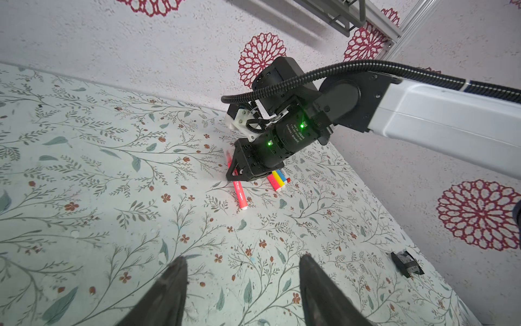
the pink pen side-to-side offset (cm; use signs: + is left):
+0.1
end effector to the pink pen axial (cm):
24.3
